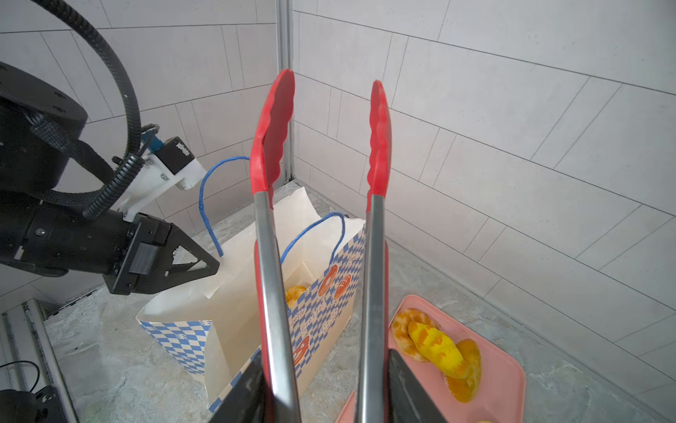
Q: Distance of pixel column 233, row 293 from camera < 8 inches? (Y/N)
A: N.
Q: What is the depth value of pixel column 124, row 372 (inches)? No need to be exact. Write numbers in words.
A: Seventeen inches.
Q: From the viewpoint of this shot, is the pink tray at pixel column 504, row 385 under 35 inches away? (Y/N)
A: Y.
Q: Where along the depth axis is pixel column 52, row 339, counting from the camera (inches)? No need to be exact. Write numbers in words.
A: Eighteen inches.
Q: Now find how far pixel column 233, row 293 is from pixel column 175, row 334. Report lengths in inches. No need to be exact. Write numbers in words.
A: Four inches.
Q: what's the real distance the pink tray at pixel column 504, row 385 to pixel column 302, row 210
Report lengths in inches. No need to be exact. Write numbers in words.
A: Twenty inches.
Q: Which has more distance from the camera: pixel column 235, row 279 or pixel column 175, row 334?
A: Pixel column 235, row 279.
